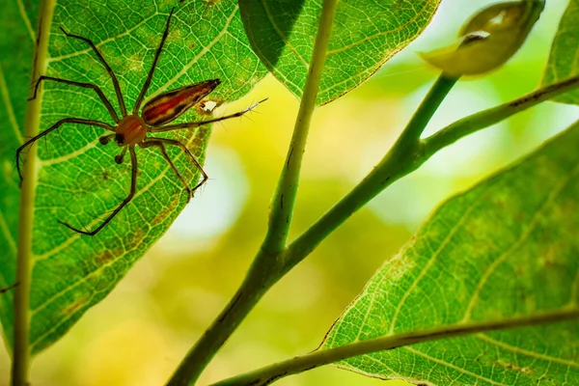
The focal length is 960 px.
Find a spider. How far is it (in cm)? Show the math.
Location: (138, 123)
Edges: (16, 153), (263, 99)
Size in the image = sqrt((263 - 16)^2 + (153 - 99)^2) = 253 px
Real size ≈ 2.5 cm
Distance from the camera = focal length * real size / size in the image = 960 * 2.5 / 253 = 9.5 cm
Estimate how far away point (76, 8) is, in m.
0.08
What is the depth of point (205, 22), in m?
0.08
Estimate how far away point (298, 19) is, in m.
0.08
